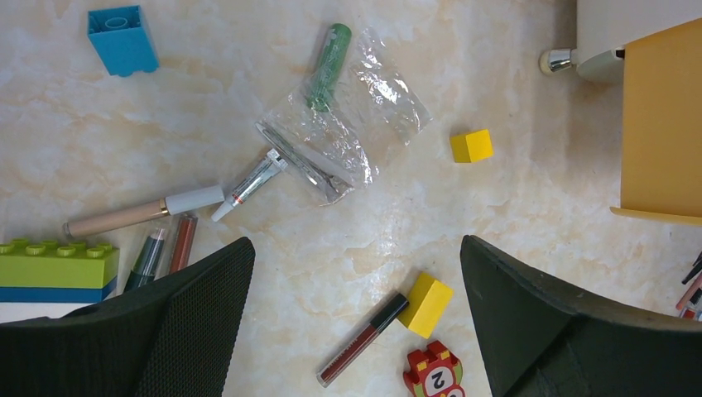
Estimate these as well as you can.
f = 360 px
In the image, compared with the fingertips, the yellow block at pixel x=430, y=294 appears lower.
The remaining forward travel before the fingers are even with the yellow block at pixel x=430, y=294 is 5.7 cm.
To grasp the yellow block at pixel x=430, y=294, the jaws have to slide right.
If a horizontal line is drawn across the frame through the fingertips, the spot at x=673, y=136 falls above it.
